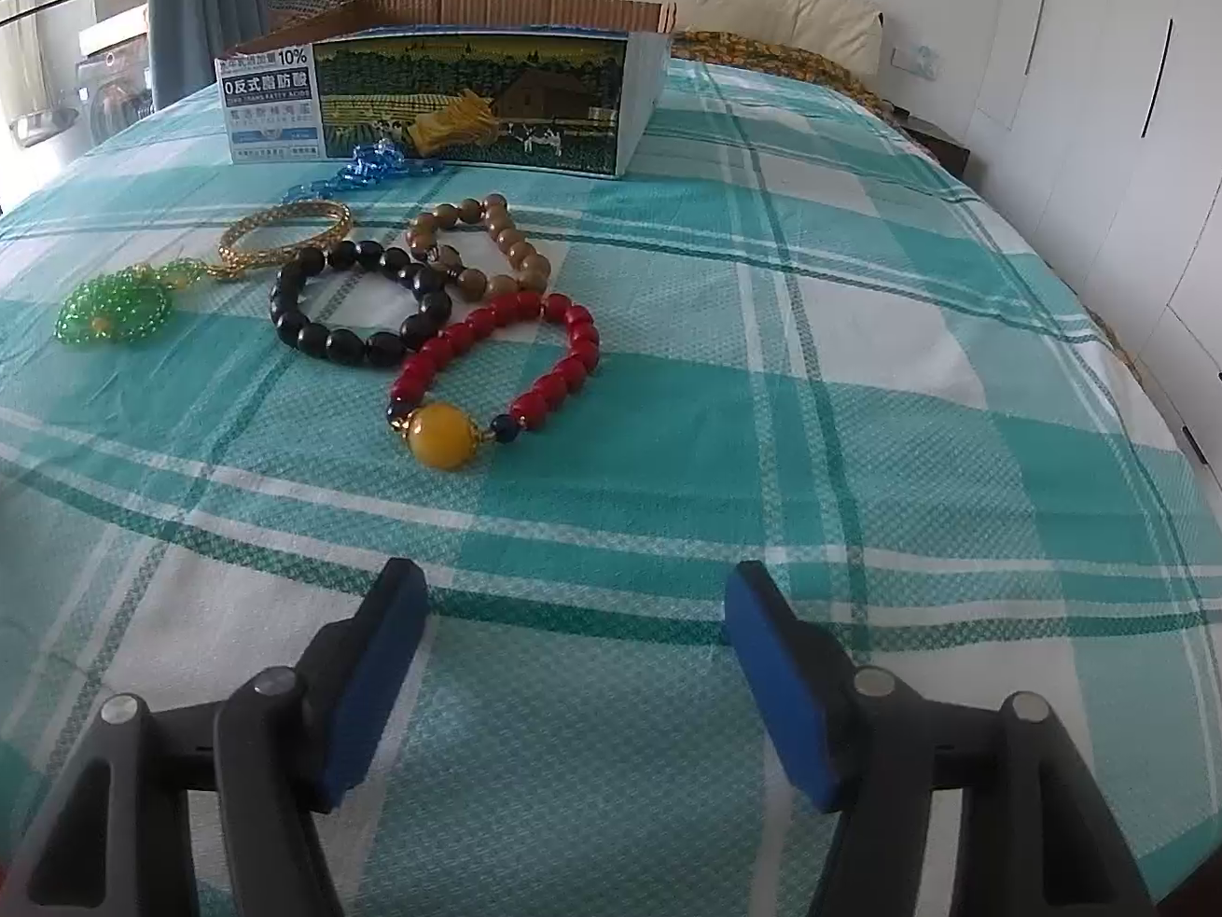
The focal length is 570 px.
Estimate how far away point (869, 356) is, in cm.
19.5
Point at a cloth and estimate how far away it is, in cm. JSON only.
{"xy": [844, 381], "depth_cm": 18.4}
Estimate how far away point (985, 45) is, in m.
1.755
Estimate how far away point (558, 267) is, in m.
0.225
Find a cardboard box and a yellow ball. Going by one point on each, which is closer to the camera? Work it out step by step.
Cardboard box: at (534, 77), depth ~ 26.4 cm
Yellow ball: at (440, 436), depth ~ 14.1 cm
Depths: 14.1 < 26.4
Closer to the camera: yellow ball
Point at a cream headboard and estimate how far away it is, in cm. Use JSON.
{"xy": [767, 6], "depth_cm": 178.0}
